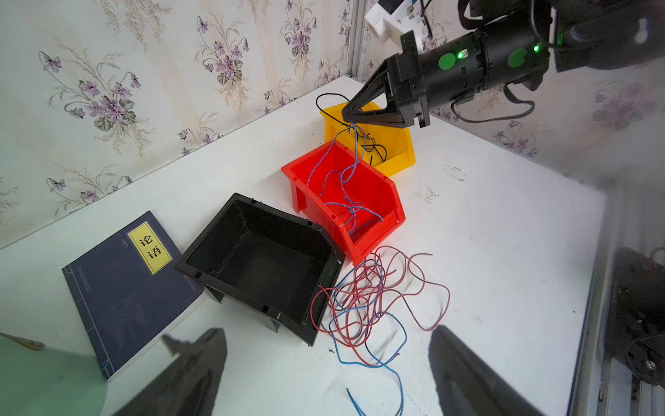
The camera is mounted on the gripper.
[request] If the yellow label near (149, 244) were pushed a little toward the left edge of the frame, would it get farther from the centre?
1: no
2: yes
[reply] 2
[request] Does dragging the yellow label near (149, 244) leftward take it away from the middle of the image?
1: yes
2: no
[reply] 1
